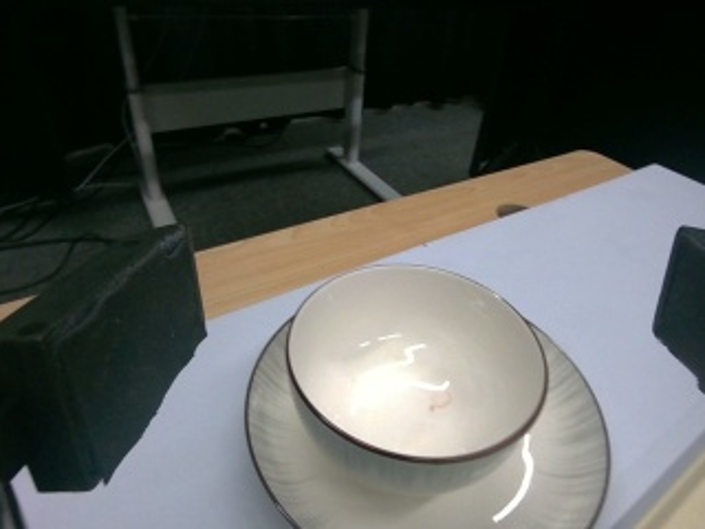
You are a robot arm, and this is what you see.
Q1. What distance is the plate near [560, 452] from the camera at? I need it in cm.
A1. around 24 cm

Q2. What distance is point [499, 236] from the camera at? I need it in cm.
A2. around 42 cm

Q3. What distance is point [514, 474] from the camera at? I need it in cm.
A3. around 24 cm

